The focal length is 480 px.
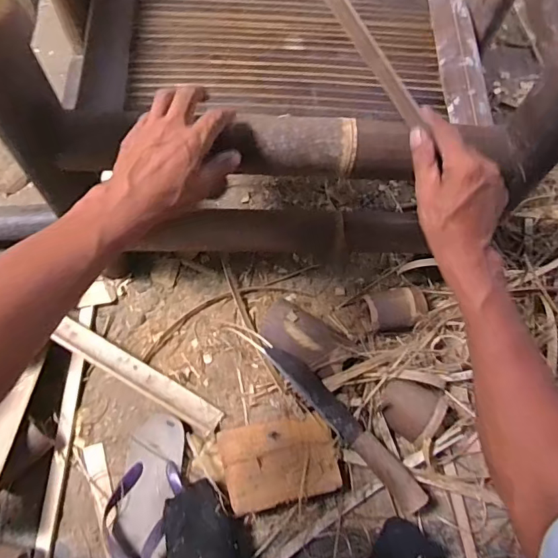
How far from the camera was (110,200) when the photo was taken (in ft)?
1.306

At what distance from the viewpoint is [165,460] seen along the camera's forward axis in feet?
2.269

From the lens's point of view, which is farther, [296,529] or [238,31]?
[296,529]

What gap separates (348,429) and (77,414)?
0.409 m

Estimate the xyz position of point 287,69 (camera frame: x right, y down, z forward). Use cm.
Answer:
(1.0, -26.1, 59.4)

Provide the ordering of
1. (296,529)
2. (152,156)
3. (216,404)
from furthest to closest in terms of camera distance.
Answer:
(216,404) → (296,529) → (152,156)

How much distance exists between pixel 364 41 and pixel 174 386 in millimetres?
545

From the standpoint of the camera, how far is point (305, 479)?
0.673m

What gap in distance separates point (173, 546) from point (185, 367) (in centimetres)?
25.2

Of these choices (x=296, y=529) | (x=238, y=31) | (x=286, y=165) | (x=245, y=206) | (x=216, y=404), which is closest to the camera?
(x=286, y=165)

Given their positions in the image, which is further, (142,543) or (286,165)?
(142,543)

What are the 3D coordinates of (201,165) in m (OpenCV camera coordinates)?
(-0.074, -0.108, 0.454)

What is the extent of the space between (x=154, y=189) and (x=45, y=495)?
1.680 feet

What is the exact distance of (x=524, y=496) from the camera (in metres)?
0.395

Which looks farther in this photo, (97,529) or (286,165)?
(97,529)

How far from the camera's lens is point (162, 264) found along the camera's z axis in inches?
32.77

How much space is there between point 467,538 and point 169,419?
462 millimetres

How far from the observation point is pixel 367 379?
724 millimetres

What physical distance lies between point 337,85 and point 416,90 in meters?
0.114

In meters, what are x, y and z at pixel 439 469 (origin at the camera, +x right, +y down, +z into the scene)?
(0.243, 0.289, 0.721)

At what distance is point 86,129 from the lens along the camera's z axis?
54.1 centimetres

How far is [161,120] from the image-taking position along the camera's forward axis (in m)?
0.448

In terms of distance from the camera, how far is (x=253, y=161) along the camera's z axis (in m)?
0.547
